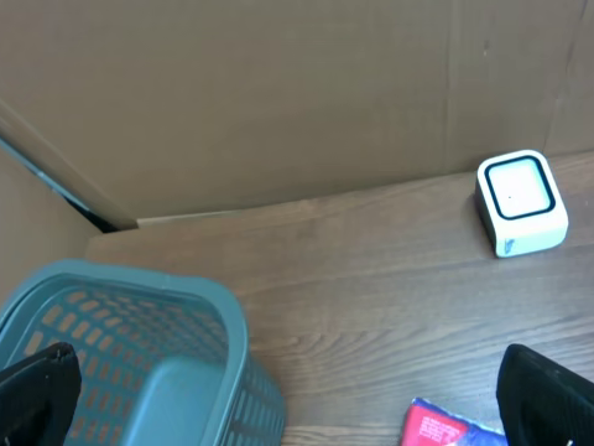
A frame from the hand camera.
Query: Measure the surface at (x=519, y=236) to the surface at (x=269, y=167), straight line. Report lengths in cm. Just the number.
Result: 40.1
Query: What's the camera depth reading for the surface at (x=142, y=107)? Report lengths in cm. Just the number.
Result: 60.9
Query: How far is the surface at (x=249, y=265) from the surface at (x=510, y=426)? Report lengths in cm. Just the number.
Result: 63.3
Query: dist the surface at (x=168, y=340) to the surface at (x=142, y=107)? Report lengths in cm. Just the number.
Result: 35.0
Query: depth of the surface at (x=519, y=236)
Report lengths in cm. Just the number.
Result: 54.6
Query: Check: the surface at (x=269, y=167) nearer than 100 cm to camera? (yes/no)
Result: Yes
